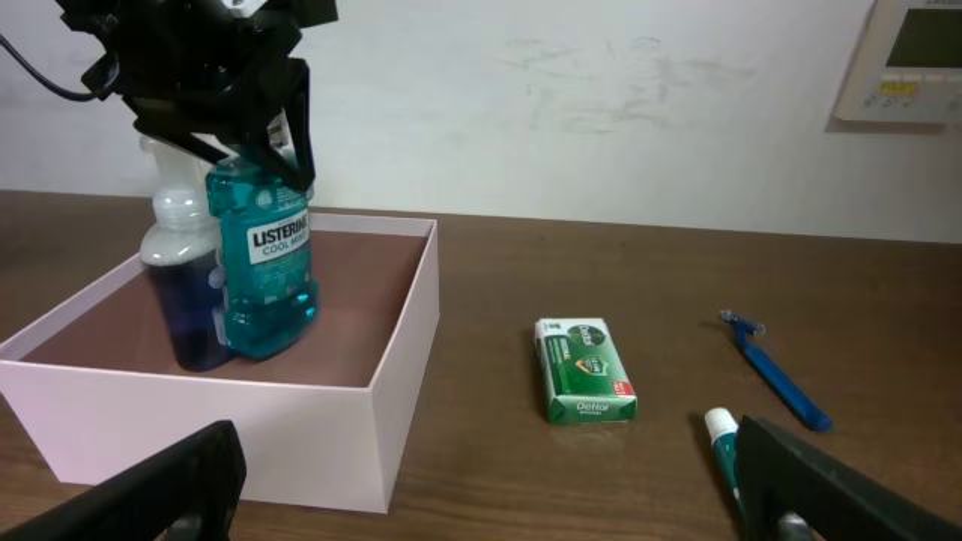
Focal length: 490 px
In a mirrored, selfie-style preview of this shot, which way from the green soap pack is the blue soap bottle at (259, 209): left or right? right
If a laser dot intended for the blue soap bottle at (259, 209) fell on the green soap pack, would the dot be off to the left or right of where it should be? right
